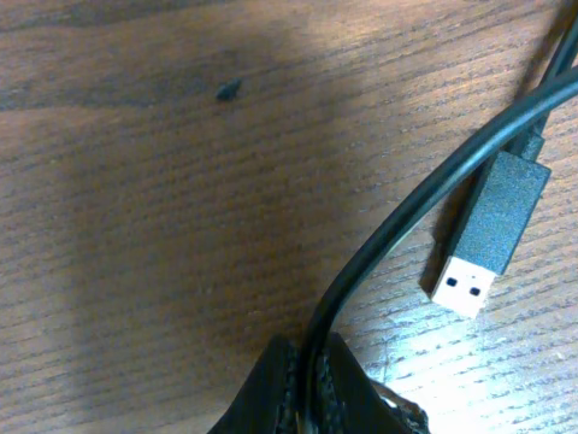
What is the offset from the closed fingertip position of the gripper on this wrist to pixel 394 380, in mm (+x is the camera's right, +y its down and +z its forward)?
(24, 8, 5)

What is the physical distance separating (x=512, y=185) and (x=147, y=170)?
86mm

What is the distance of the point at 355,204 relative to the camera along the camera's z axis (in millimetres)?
96

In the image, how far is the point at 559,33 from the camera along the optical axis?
3.68 inches

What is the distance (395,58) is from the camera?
93mm

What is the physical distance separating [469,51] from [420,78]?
1.4 cm

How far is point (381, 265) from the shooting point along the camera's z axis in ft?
0.319

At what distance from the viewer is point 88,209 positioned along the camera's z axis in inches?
3.76

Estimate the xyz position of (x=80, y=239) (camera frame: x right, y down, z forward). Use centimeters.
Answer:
(-5.0, 0.5, 9.6)

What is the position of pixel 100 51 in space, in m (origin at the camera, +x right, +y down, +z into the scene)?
(-0.044, -0.039, 0.093)

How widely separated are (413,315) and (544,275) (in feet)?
0.118

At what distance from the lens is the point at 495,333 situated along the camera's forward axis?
0.325 ft

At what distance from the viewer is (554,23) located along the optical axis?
0.306 feet

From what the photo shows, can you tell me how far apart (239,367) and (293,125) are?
0.061m

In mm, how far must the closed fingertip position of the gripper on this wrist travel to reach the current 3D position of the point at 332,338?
13

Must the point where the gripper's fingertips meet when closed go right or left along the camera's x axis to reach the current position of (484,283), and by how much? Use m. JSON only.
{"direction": "right", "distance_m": 0.044}

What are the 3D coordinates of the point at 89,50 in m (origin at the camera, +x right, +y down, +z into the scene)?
(-0.047, -0.039, 0.093)

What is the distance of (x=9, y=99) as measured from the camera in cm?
9.3

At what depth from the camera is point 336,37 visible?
9.3cm

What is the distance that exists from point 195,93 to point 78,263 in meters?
0.050

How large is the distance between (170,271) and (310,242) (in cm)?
3.5
